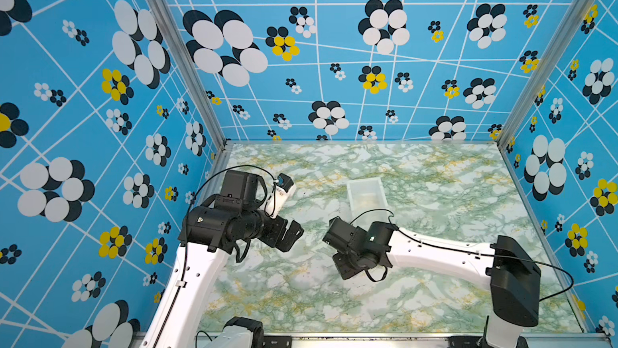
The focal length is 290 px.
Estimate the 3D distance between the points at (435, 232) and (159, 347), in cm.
80.0
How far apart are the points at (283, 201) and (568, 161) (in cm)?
88.6
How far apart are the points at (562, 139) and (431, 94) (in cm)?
44.3
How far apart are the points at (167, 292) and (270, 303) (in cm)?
47.0
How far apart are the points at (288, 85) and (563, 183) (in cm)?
97.1
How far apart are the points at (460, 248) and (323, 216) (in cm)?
58.3
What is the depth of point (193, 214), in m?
0.467
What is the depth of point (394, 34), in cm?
92.3
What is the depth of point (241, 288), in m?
0.858
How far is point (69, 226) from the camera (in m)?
0.589
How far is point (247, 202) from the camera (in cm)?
54.5
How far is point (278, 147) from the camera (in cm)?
122.0
